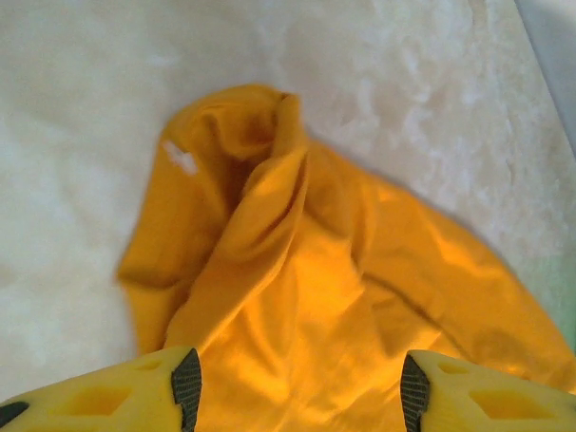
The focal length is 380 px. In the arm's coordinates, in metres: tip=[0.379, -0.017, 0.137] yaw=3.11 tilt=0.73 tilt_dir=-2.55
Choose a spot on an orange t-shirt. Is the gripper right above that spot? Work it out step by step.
Orange t-shirt: pixel (314, 285)
Where the gripper would land: (167, 288)
Gap right in the image ≈ 0.082 m
Gap up in the image ≈ -0.005 m
Image right, in the arm's axes = (cos(yaw), sin(yaw)) = (cos(3.11), sin(3.11)) = (-1.000, 0.032)
Image up, in the arm's axes = (-sin(yaw), cos(yaw)) = (-0.032, -1.000)
Move = gap right * image right + gap up * image up = 0.082 * (-1.000, 0.032) + (-0.005) * (-0.032, -1.000) = (-0.082, 0.008) m
New position = tip + move = (0.379, -0.017) + (-0.082, 0.008) = (0.297, -0.009) m
Length of the move = sqrt((-0.082)^2 + 0.008^2) = 0.082 m
Lined up (within 0.02 m)? 0.082 >= 0.02, so no
